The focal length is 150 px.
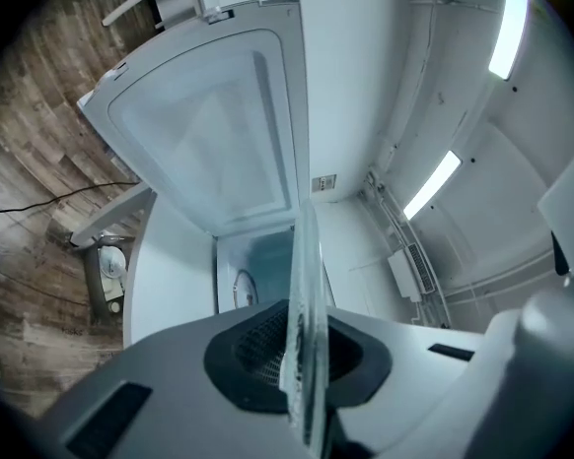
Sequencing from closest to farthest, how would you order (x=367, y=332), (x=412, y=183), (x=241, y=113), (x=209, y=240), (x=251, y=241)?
(x=367, y=332), (x=241, y=113), (x=209, y=240), (x=251, y=241), (x=412, y=183)

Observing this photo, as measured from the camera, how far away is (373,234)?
3093mm

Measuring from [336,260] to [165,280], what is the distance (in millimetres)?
3051

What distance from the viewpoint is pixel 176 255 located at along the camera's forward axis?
0.238 meters

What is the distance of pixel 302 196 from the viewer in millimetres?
279

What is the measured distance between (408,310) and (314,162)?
11.321ft

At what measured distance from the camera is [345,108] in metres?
1.718

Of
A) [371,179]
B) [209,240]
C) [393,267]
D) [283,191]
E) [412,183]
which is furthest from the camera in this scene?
[371,179]

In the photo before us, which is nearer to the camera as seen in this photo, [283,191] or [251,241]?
[283,191]

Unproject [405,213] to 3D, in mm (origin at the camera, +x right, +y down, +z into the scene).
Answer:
(1845, -263, 1938)

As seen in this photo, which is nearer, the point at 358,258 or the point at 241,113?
the point at 241,113

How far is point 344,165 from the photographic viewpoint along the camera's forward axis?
2.684m

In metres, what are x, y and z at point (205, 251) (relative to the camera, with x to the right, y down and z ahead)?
(-0.192, 0.052, 0.326)

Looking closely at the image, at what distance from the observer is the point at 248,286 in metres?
0.410

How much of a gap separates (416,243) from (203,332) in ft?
9.597

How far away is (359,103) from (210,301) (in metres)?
2.688

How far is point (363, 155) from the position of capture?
248.7cm

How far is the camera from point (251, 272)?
48.5 cm

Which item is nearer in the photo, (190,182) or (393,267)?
(190,182)

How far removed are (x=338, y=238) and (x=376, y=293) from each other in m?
1.370

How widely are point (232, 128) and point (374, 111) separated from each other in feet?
8.908

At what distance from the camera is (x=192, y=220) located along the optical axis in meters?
0.283

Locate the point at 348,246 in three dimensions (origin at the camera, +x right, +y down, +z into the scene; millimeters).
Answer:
(1324, 370, 3043)
